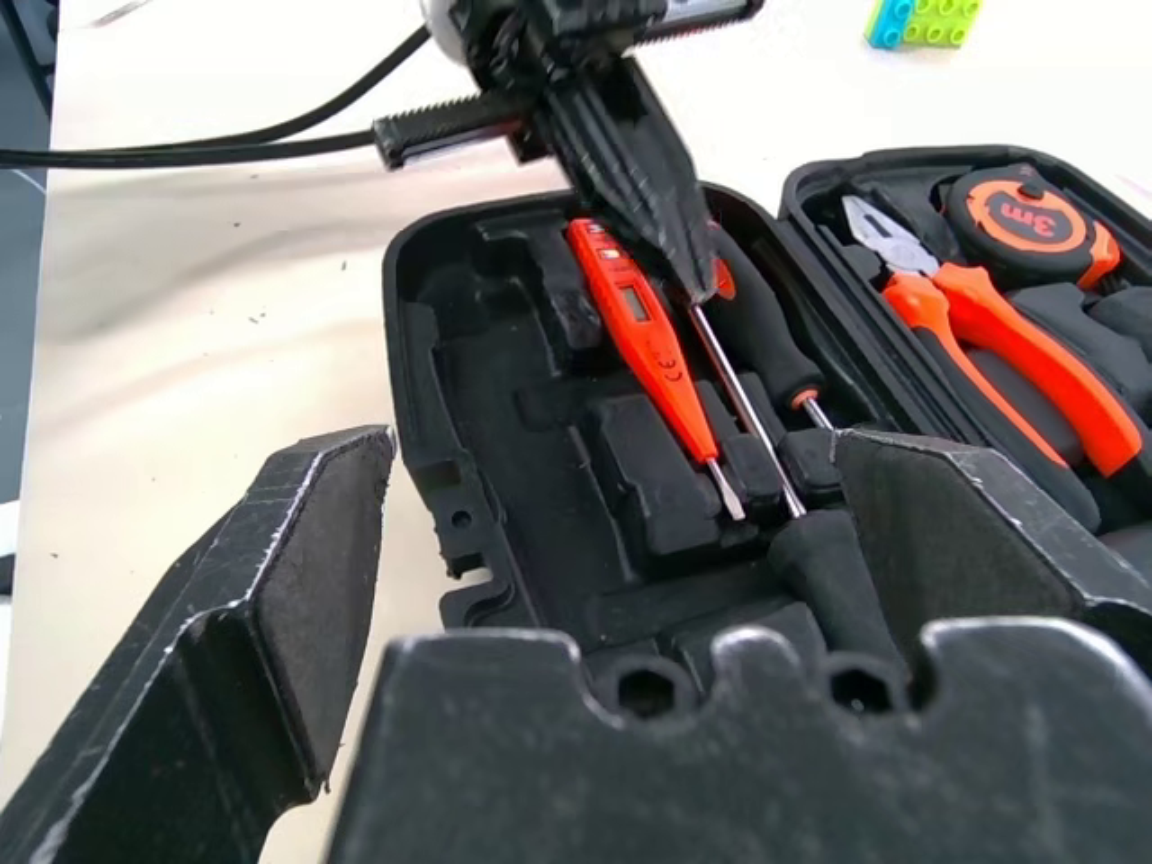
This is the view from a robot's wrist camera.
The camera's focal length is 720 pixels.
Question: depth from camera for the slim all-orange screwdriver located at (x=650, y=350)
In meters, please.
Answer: The slim all-orange screwdriver located at (x=650, y=350) sits about 0.217 meters away.

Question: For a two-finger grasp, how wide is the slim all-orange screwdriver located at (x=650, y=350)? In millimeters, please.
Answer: 16 millimeters or so.

